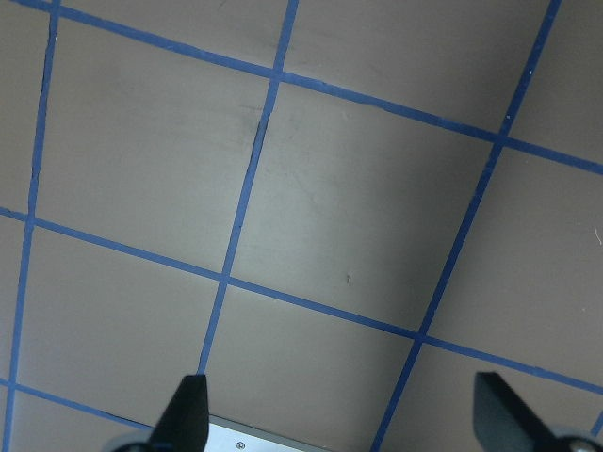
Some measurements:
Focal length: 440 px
Question: What's the z-distance of the surface at (252, 257) from the camera in cm?
Answer: 50.5 centimeters

Question: Not the pixel distance, the real one: how far is the surface at (132, 21) from the surface at (40, 119) in cm?
Answer: 15.3 centimeters

Question: Q: distance between the surface at (331, 298) and the surface at (564, 352) in cm?
Answer: 27.7 centimeters

Question: Work out how far the surface at (564, 352) is from the camera's viewpoint. (Unit: cm)
Answer: 50.2 centimeters

Question: What's the camera depth reading for the surface at (40, 119) in cm?
Answer: 48.4 centimeters

Question: What's the camera depth reading for the surface at (132, 21) in cm?
Answer: 44.9 centimeters

Question: Estimate how far from the lens the surface at (552, 332) is. (Unit: cm)
Answer: 49.7 centimeters

Question: Let me know the depth of the surface at (41, 339). (Unit: cm)
Answer: 55.9 centimeters

